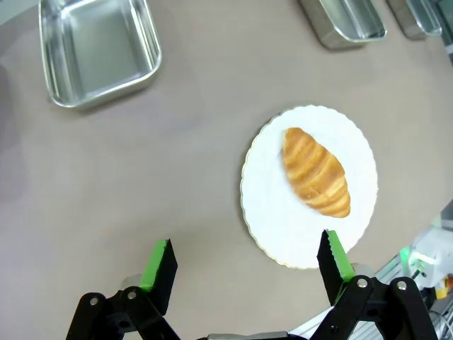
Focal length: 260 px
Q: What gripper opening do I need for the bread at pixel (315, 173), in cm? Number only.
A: 7.1
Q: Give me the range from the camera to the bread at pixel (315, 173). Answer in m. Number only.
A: 0.298
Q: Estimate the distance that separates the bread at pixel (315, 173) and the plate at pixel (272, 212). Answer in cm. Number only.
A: 7.2
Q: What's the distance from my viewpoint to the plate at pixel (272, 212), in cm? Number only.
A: 31.8
